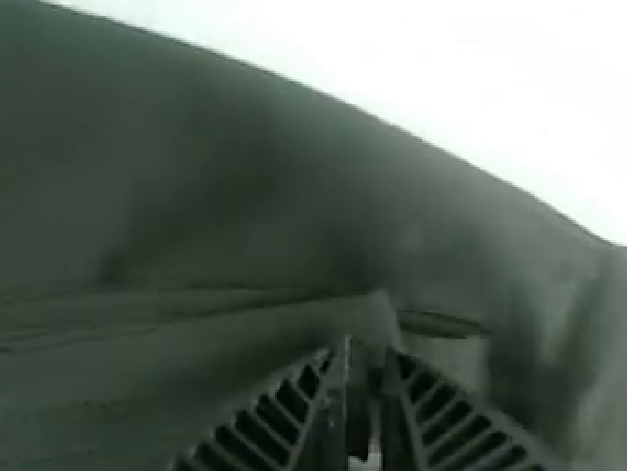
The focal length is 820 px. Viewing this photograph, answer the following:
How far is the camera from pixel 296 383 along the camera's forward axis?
0.120 metres

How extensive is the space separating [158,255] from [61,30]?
0.126 ft

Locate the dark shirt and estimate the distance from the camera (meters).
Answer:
[83, 233], 0.139 meters

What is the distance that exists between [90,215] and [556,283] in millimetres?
77

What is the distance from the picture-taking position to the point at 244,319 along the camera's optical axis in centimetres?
13.9

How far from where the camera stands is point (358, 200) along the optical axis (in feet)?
0.453

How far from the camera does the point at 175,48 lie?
137 millimetres

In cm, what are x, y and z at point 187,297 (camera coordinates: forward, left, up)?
(14.0, 2.1, -1.0)

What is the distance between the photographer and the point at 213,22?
0.146 metres

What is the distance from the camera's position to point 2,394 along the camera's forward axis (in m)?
0.139

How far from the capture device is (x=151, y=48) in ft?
0.448

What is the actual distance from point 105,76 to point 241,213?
3.0 centimetres

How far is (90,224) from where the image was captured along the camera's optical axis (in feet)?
0.457

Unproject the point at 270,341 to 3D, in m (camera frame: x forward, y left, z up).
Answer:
(0.139, 0.007, -0.018)
